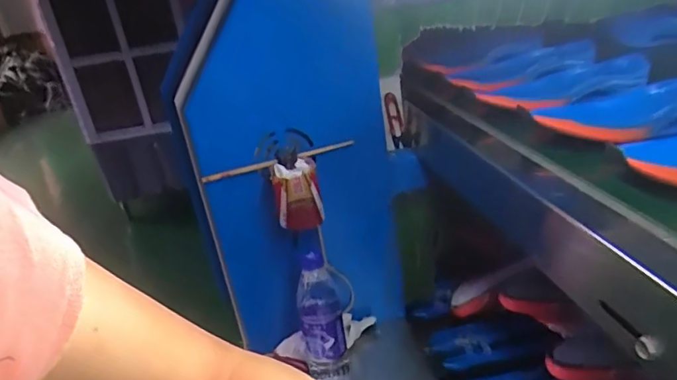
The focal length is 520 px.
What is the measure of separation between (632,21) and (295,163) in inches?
22.88

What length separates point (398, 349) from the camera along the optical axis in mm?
894

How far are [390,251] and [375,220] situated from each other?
2.50 inches

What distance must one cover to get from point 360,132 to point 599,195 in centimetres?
45.2

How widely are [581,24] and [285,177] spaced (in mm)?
525

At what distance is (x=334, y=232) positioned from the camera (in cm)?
93.0

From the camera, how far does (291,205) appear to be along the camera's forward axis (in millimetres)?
716

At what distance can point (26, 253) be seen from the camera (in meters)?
0.217

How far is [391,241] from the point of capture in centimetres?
91.1

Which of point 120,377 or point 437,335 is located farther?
point 437,335

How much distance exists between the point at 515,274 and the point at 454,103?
367mm

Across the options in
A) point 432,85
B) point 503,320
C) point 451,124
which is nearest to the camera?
point 451,124

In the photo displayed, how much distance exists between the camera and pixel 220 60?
0.971m

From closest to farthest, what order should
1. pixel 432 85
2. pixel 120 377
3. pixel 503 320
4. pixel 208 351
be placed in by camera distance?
1. pixel 120 377
2. pixel 208 351
3. pixel 432 85
4. pixel 503 320

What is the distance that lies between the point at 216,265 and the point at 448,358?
0.417 m

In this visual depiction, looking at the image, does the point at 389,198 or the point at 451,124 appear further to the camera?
the point at 389,198

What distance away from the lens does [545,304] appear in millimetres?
803

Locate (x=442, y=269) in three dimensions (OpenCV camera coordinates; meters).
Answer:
(0.197, 0.150, 0.992)

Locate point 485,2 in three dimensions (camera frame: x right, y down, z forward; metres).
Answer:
(0.212, -0.271, 0.758)

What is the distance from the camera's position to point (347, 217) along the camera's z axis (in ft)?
3.018

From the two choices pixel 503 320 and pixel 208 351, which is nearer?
pixel 208 351

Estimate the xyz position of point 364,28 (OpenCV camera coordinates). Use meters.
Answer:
(0.037, -0.237, 0.771)

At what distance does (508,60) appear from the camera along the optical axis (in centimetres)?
86.4
